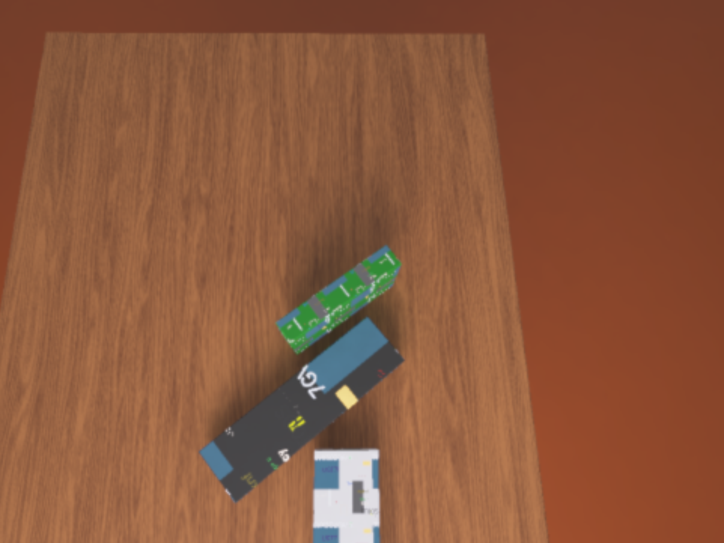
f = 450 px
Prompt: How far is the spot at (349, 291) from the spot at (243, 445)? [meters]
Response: 0.175

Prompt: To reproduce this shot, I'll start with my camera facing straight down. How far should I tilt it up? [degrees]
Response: 19

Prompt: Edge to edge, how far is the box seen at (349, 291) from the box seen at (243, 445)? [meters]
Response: 0.014

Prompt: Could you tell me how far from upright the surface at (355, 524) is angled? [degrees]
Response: 90

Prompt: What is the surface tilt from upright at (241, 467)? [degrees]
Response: 90

